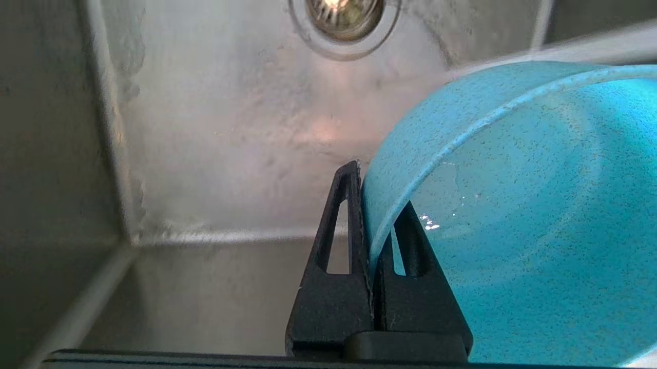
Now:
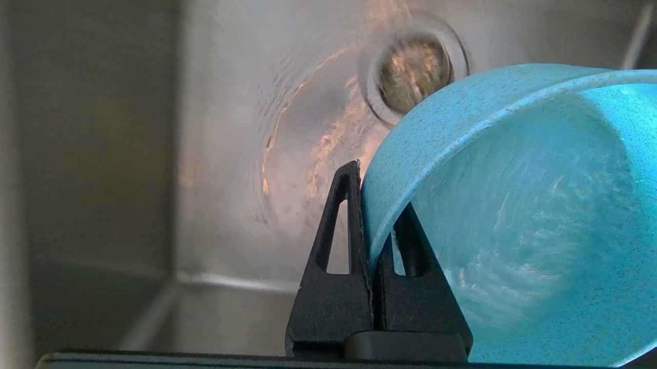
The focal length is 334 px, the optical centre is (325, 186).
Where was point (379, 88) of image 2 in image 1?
[311, 15]
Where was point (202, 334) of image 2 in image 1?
[164, 290]
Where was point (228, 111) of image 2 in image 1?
[152, 57]
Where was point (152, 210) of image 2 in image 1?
[81, 167]
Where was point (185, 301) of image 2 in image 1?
[144, 262]
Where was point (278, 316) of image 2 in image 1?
[243, 264]
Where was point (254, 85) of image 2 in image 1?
[175, 25]
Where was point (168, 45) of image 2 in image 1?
out of view
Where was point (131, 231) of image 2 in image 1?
[56, 188]
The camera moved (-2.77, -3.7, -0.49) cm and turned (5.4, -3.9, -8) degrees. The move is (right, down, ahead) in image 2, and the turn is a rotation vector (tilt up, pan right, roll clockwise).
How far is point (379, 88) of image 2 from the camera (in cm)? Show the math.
In image 1: (311, 15)
Lens distortion: small
With the camera's turn undone = (311, 15) rotated by (-5.4, 3.9, 8) degrees = (355, 54)
Shift in y = 54 − 88 = -34 px
Pixels from centre = 54 − 186 = -132 px
Depth = (focal length × move down − pixels from centre × move ahead) ÷ shift = (334 × (-3.7) − (-132) × (-0.49)) ÷ (-34) = (-1235.8 − 64.68) ÷ (-34) = -1300.48 ÷ (-34) = 38.2 cm
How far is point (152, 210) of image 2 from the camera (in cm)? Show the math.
In image 1: (81, 167)
Lens distortion: small
With the camera's turn undone = (81, 167) rotated by (-5.4, 3.9, 8) degrees = (118, 168)
Shift in y = 168 − 210 = -42 px
Pixels from centre = 168 − 186 = -18 px
Depth = (focal length × move down − pixels from centre × move ahead) ÷ shift = (334 × (-3.7) − (-18) × (-0.49)) ÷ (-42) = (-1235.8 − 8.82) ÷ (-42) = -1244.62 ÷ (-42) = 29.6 cm
